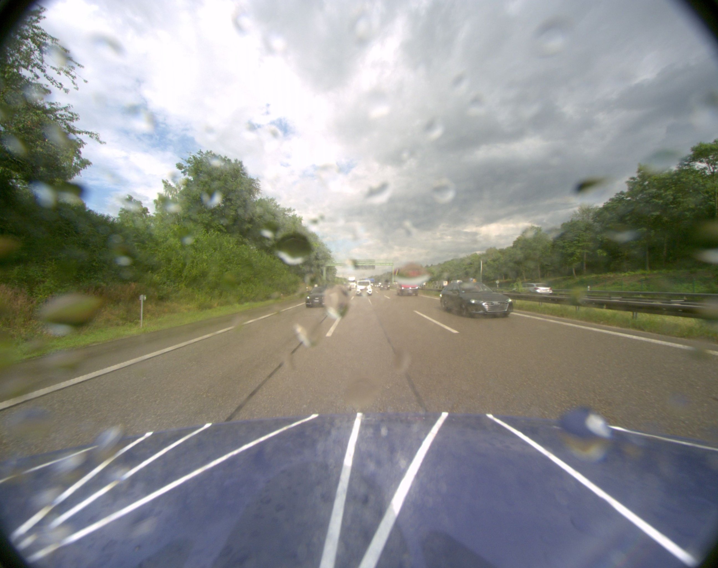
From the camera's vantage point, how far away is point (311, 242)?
56749 millimetres

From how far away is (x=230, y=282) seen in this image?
2312 cm

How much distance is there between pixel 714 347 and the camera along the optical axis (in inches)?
210

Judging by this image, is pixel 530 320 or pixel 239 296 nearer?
pixel 530 320

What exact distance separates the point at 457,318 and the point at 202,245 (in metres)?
20.0

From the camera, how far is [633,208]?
4442cm

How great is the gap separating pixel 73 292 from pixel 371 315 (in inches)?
509

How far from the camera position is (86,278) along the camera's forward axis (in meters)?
12.2

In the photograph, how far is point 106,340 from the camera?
27.9ft

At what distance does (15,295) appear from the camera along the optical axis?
351 inches

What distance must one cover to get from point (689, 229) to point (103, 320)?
230 ft

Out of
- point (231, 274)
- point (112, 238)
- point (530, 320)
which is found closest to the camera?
point (530, 320)

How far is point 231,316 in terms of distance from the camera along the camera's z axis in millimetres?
14801

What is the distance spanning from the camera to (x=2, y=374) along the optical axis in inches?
213

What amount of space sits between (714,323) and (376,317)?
9486 mm

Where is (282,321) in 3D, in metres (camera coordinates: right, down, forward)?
(-3.70, 1.62, 11.98)

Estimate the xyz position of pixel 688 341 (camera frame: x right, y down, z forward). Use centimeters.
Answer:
(757, 126, 582)

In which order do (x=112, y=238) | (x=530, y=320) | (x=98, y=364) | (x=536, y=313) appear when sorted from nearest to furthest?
(x=98, y=364)
(x=530, y=320)
(x=536, y=313)
(x=112, y=238)

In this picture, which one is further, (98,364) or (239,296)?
(239,296)

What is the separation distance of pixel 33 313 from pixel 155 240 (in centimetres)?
1045

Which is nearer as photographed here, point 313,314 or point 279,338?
point 279,338

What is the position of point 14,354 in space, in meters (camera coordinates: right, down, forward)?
(-10.24, 2.00, 7.47)

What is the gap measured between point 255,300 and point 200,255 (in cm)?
767
